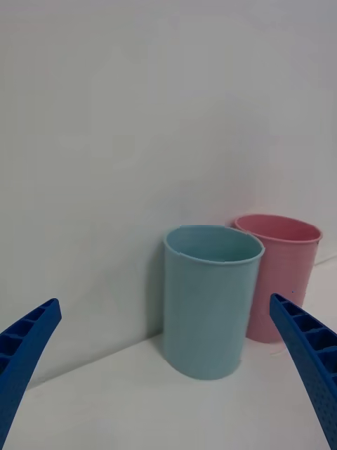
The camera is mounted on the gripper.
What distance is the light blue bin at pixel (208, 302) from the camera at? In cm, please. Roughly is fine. The camera is 41 centimetres from the light blue bin at pixel (208, 302).
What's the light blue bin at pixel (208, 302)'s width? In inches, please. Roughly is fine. Somewhere near 6 inches.
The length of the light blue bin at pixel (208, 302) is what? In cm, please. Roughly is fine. Probably 27 centimetres.
